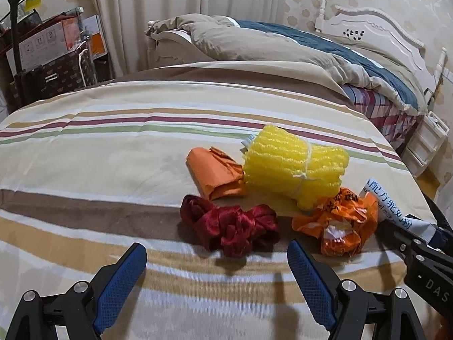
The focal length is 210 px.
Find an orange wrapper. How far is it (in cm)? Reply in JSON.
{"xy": [217, 175], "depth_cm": 15.2}
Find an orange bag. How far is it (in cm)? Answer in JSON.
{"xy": [344, 220], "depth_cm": 11.1}
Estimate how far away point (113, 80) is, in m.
0.307
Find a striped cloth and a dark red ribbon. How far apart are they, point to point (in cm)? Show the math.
Striped cloth: pixel (82, 175), depth ≈ 16.6 cm
Dark red ribbon: pixel (234, 229), depth ≈ 12.2 cm
Gap in the image plane ≈ 14.3 cm
Depth gap = 16.6 − 12.2 = 4.4 cm
Straight-line distance = √(gap in the image plane² + depth gap²) = √(14.3² + 4.4²) = 15.0 cm
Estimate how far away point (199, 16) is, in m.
0.776
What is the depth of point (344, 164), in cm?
11.1
